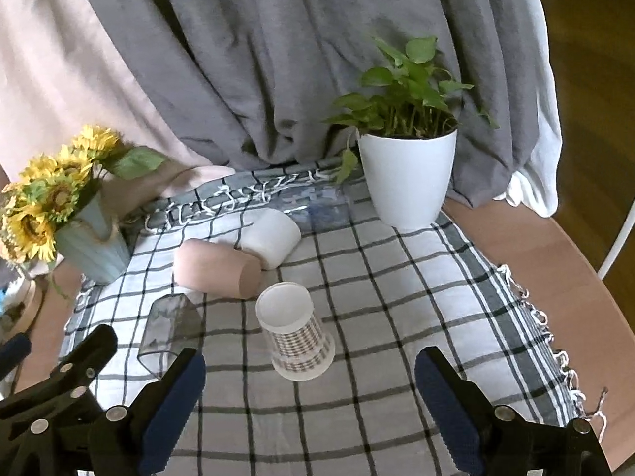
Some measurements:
Prompt: Leaving out the nearer of the white cup near (270, 238) and the paper cup near (301, 345) to the camera, is the white cup near (270, 238) the one left?
Response: yes

Prompt: If you rotated this photo by 180 degrees, would the paper cup near (301, 345) be the lower of the two, compared with the white cup near (270, 238)?
Response: no

